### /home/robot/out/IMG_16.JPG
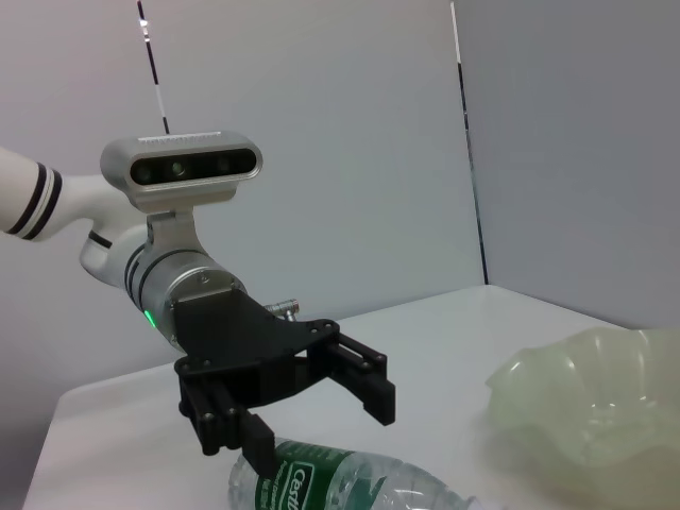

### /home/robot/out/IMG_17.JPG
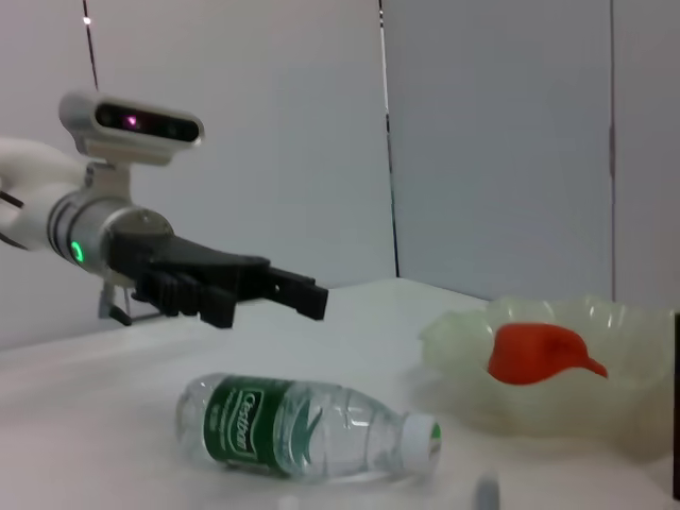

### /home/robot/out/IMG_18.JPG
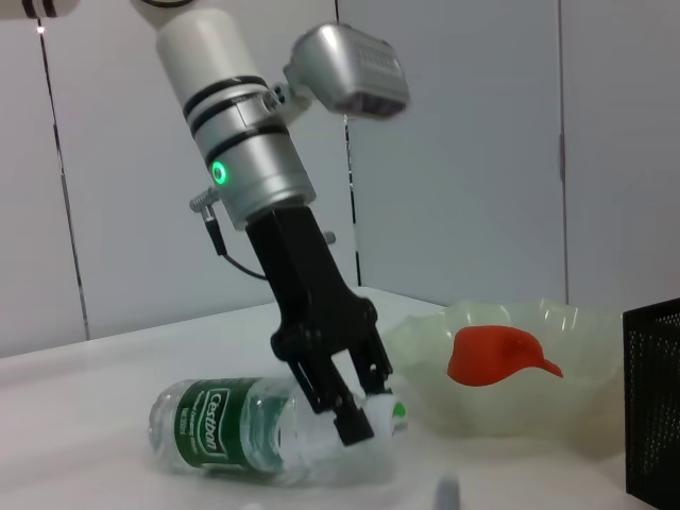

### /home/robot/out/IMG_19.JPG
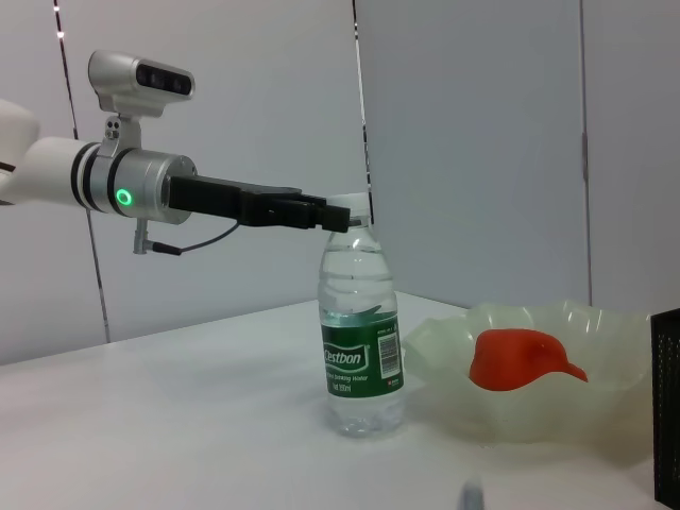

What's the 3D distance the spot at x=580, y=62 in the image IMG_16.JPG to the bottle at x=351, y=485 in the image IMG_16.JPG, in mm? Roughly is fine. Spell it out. Five hundred fourteen millimetres.
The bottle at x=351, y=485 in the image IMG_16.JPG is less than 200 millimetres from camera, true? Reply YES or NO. NO.
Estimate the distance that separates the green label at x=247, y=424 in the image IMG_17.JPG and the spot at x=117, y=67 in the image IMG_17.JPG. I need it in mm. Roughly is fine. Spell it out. Five hundred eighty-three millimetres.
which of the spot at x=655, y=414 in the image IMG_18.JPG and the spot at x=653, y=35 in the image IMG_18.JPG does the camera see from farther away The spot at x=653, y=35 in the image IMG_18.JPG.
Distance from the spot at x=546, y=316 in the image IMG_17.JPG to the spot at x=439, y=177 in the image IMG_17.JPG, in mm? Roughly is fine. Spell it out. Three hundred fifty-two millimetres.
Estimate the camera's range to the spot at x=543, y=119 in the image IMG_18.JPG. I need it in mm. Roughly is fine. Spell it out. Six hundred seventy-one millimetres.
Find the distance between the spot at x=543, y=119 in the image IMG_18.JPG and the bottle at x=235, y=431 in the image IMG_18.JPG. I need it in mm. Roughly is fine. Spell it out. Four hundred fifty-seven millimetres.
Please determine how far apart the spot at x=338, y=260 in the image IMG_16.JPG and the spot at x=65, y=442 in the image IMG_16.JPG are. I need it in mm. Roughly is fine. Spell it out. Four hundred fifteen millimetres.
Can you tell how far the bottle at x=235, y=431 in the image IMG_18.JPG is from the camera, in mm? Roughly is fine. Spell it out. Four hundred three millimetres.
